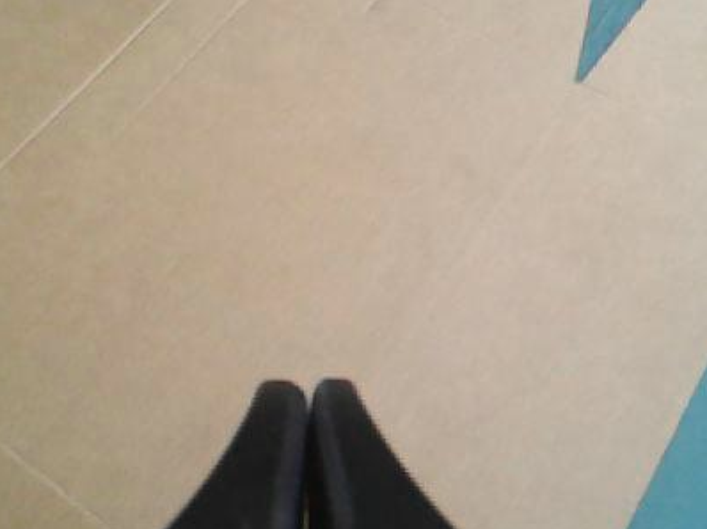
How far does the spot at pixel (x=18, y=517) lie from the point of view of this shot in cm? Leave out the unit.
31.1

How far does the spot at pixel (x=576, y=114) lie from the point of view of this shot in cm? Leave out the unit.
40.8

How far does the spot at pixel (x=293, y=123) lie from the point of view of this shot in cm? Leave out the unit.
39.3

How far does the spot at pixel (x=157, y=450) lie from the point of view of this shot in cm? Leave out the unit.
32.6

How far does the spot at pixel (x=384, y=57) lie from the point of view of this shot in cm? Leave out the unit.
41.3

How far does the spot at pixel (x=292, y=455) lie from the point of view of this shot in cm? Leave out the unit.
9.7

Please report the distance between the lens and the spot at pixel (x=194, y=105). Use cm. Leave out the unit.
39.2

